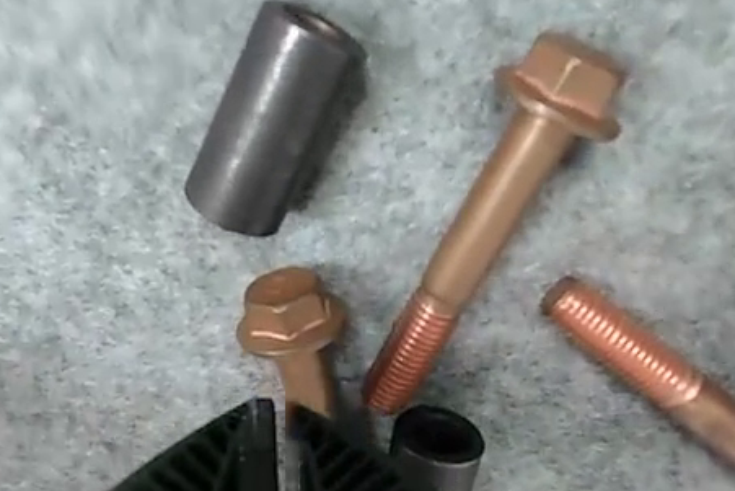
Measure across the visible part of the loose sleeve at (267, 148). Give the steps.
Real size ~ 3.6 cm
Endpoints: (232, 231), (324, 18)
Size in the image = sqrt((324 - 232)**2 + (231 - 18)**2) = 232 px
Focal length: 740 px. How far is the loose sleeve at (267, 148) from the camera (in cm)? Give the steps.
Depth = focal length * real size / size in the image = 740 * 3.6 / 232 = 11.5 cm
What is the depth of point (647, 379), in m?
0.132
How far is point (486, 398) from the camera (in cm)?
15.0
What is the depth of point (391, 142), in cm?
12.5
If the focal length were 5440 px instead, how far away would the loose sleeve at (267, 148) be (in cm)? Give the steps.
Depth = focal length * real size / size in the image = 5440 * 3.6 / 232 = 84.4 cm
